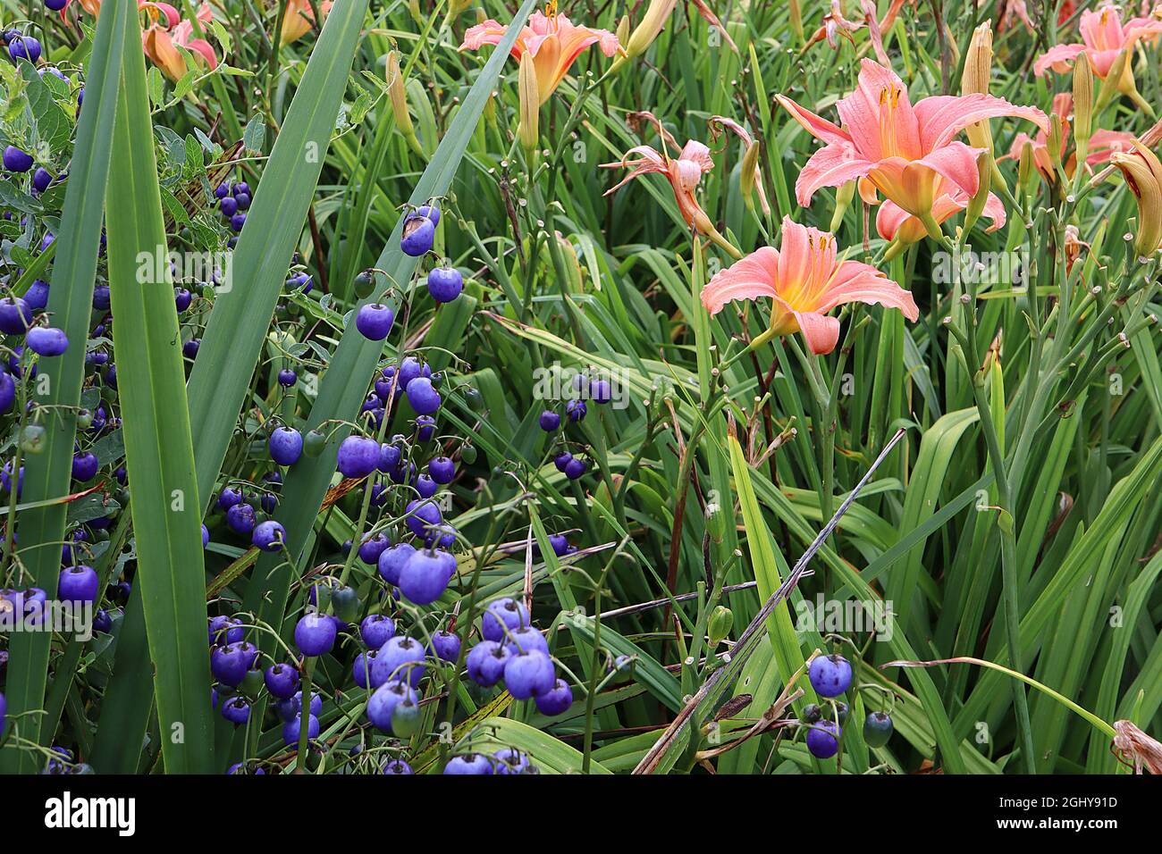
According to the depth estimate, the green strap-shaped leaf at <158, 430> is 539 mm from the camera.
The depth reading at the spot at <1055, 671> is 686 mm.
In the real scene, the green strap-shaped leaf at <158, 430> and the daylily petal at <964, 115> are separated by 353 mm, point to point.
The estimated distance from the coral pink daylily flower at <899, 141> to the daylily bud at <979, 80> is 76 mm.
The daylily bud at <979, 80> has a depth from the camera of 676 mm.
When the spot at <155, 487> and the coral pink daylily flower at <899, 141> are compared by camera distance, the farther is the coral pink daylily flower at <899, 141>.
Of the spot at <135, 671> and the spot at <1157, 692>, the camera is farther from the spot at <1157, 692>.
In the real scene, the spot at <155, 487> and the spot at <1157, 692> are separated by 458 mm, point to point.
